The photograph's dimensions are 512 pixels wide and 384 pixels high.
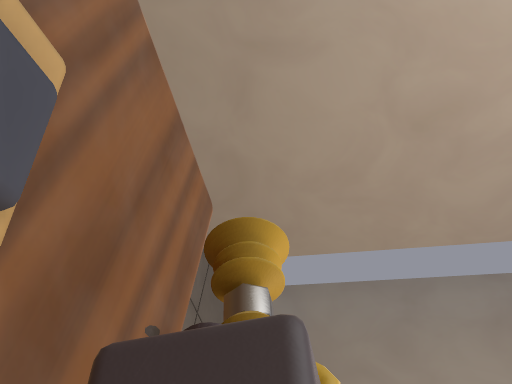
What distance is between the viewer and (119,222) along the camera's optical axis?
29.5 centimetres

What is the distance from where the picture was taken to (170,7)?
1841 millimetres

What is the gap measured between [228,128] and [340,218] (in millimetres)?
790

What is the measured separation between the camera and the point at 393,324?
2.691 meters

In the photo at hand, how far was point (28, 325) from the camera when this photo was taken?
208 mm

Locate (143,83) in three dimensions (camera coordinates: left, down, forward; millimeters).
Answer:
(86, -83, 350)

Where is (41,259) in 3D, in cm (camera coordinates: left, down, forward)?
(10.3, 3.2, 22.0)

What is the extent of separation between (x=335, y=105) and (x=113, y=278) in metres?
1.869

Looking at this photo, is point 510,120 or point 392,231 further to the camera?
point 392,231

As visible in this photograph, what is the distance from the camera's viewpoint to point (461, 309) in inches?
105.14

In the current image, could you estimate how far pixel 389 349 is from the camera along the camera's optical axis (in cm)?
257.7

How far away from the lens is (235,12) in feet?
5.994

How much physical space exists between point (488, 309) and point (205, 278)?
64.54 inches

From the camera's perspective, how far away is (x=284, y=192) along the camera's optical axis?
2398 millimetres

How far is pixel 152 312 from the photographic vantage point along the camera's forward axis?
32.7cm

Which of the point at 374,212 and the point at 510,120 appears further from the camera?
the point at 374,212

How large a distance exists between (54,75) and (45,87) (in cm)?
3.6

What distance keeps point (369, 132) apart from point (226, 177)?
2.458 feet

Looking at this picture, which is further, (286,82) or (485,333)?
(485,333)

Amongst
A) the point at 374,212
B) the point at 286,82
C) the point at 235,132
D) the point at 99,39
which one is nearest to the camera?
the point at 99,39

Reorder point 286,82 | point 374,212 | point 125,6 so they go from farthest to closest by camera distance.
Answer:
point 374,212
point 286,82
point 125,6

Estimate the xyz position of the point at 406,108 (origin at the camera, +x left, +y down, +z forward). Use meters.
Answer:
(-0.660, -0.366, 2.017)

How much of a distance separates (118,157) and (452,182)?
2.209 metres
